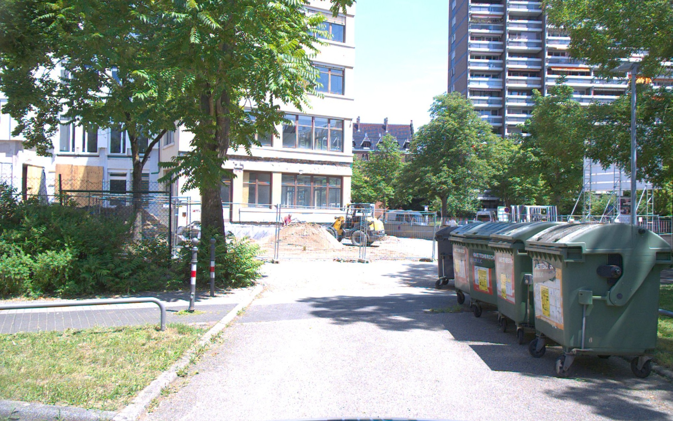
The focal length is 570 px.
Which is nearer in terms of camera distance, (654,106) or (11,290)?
(11,290)

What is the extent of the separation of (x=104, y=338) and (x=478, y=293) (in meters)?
5.48

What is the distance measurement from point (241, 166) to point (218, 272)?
29.0 metres

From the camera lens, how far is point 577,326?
5453 millimetres

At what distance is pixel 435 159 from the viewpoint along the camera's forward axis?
5501cm

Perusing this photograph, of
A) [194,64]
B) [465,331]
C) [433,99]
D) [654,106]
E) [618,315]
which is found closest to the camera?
[618,315]

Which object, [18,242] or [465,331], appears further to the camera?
[18,242]

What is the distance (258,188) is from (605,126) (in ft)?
103

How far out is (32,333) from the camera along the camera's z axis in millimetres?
6895

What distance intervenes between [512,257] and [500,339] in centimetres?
102

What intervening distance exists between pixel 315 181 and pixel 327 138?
22.1 feet

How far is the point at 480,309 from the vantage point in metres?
9.16

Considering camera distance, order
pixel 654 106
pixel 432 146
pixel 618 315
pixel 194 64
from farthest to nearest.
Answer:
pixel 432 146 > pixel 654 106 > pixel 194 64 > pixel 618 315

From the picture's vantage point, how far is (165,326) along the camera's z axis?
708cm

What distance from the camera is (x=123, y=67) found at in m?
10.6

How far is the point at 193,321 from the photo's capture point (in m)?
7.97

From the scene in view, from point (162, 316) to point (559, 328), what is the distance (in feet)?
18.0

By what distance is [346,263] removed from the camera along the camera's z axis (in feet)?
69.4

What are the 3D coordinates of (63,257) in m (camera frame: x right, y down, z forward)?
(-4.90, 0.85, 9.96)

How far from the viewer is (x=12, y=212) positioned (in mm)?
10821

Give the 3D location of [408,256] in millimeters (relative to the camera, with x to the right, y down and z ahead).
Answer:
(3070, 2162, 25986)

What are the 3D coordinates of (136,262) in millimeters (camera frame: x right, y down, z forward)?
(-3966, 1014, 10931)

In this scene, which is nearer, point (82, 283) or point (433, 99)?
point (82, 283)
